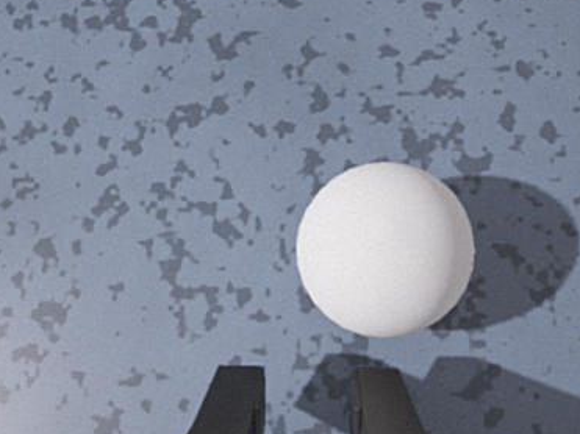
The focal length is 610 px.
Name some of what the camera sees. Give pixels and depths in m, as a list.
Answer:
- ball (385, 250): 0.128 m

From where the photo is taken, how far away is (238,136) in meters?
0.185

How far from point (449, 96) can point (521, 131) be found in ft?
0.076

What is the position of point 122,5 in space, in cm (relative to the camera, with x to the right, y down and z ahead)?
(-5.4, -6.8, 20.1)

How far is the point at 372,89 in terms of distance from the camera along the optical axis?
184mm

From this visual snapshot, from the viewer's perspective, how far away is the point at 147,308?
0.173 metres

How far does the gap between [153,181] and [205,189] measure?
0.053ft

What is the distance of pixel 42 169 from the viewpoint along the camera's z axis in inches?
7.40

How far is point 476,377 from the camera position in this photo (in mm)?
159

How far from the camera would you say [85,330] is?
0.173 m

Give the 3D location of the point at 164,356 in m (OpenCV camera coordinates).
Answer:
(-0.035, 0.039, 0.169)

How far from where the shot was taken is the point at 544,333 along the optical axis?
161mm

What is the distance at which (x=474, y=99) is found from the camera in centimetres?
18.0
